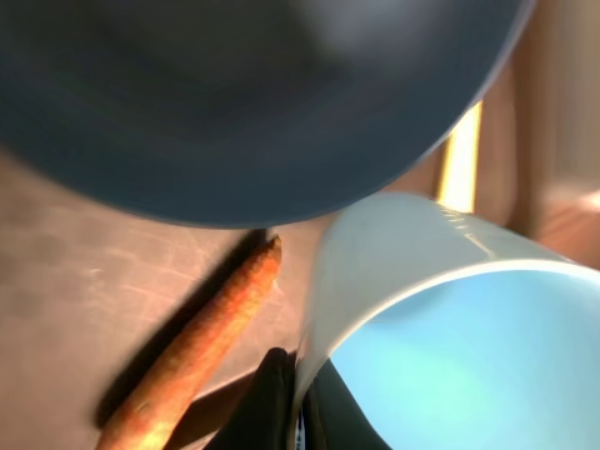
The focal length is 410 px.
Which is farther from the spot the photo was taken from, the surface at column 315, row 364 or the surface at column 240, row 80?
[A] the surface at column 240, row 80
[B] the surface at column 315, row 364
Answer: [A] the surface at column 240, row 80
What depth would a depth sensor at the camera report for the surface at column 213, row 30?
[A] 30.1 cm
[B] 15.0 cm
[C] 7.4 cm
Answer: [B] 15.0 cm
Measure the straight-line distance from the surface at column 240, row 80 to the surface at column 500, row 153.
[A] 6.8 cm
[B] 14.5 cm
[C] 3.1 cm
[D] 31.3 cm
Answer: [B] 14.5 cm
How much distance separates the camera from the surface at column 440, row 269?
[A] 7.5 cm
[B] 4.2 cm
Answer: [A] 7.5 cm
